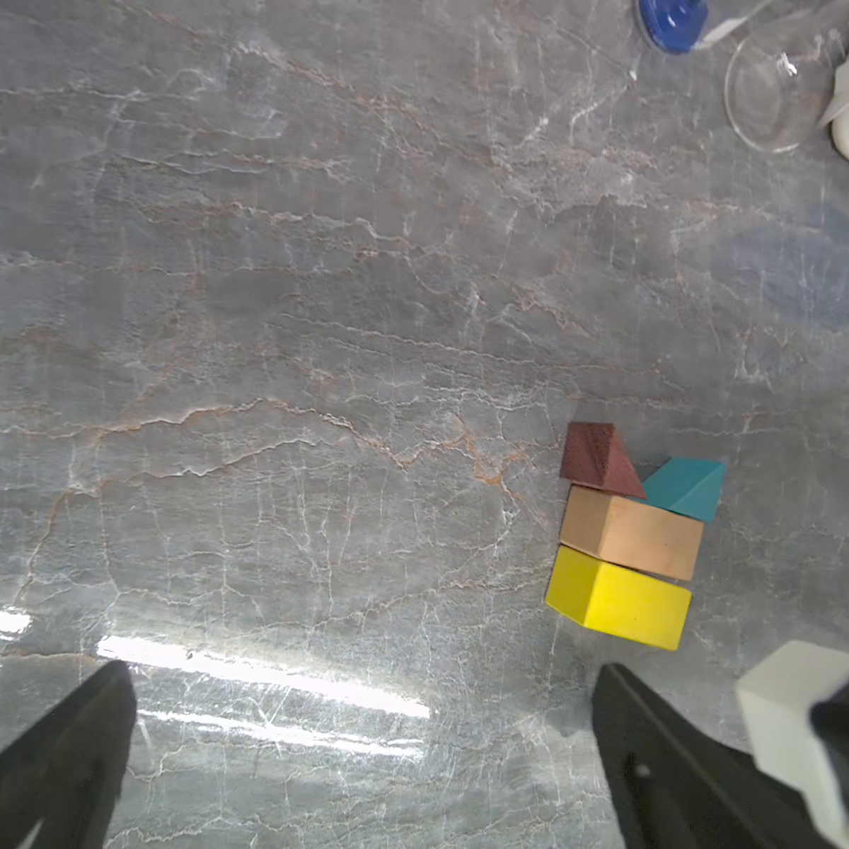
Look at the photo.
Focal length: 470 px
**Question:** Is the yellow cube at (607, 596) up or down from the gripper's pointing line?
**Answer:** down

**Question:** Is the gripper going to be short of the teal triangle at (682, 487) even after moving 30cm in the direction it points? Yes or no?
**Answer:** no

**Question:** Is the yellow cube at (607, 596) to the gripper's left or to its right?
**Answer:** right

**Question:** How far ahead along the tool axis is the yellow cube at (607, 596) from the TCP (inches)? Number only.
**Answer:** 3.9

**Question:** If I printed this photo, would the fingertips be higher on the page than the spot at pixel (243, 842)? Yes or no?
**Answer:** yes

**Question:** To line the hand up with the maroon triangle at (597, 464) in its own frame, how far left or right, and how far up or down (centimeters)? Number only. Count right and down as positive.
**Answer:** 11.3, 3.0

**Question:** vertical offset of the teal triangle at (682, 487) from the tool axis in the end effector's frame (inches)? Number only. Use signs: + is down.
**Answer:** 1.9

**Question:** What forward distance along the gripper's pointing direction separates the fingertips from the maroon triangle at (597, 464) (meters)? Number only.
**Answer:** 0.129

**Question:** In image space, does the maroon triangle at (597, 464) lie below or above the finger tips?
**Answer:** above

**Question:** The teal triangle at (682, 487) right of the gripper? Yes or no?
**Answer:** yes

